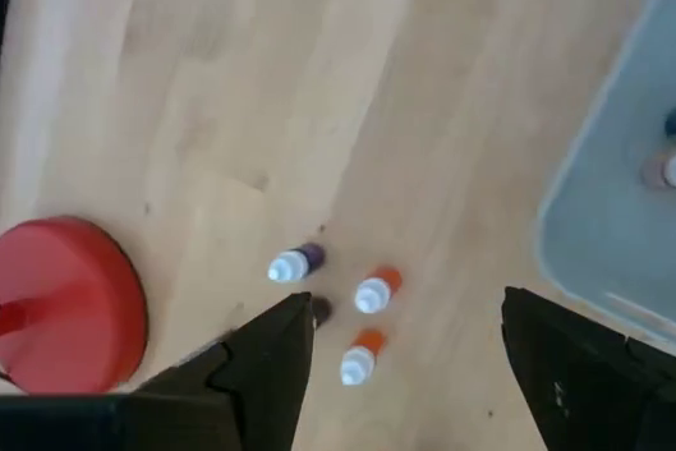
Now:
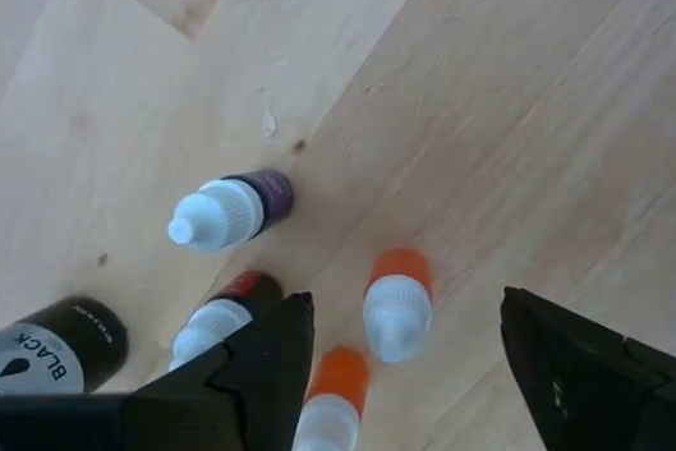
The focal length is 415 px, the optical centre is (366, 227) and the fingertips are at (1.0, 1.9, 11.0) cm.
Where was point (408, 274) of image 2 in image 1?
[379, 274]
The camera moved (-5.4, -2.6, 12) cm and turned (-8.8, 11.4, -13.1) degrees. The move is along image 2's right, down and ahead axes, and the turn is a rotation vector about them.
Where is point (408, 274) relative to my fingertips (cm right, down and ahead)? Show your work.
In image 1: (379, 274)
Lens distortion: small
Without the rotation = (379, 274) rotated by (8.8, -11.4, 13.1) degrees = (293, 203)
Shift in x = 293 - 408 = -115 px
Pixels from centre = 293 - 366 = -73 px
Depth = (focal length * move right - pixels from centre * move ahead) / shift = (415 * (-5.4) - (-73) * 12) / (-115) = (-2241 - (-876)) / (-115) = -1365 / (-115) = 11.9 cm
Right of the camera = (x - centre x) * depth / focal length = (408 - 366) * 11.9 / 415 = 1.2 cm
Down from the camera = (y - centre y) * depth / focal length = (274 - 227) * 11.9 / 415 = 1.3 cm
From the fingertips = (right, down, depth) - fingertips = (1.2, 1.3, 11.9) - (1.0, 1.9, 11.0) = (0.2, -0.6, 0.9) cm
Between the fingers? maybe
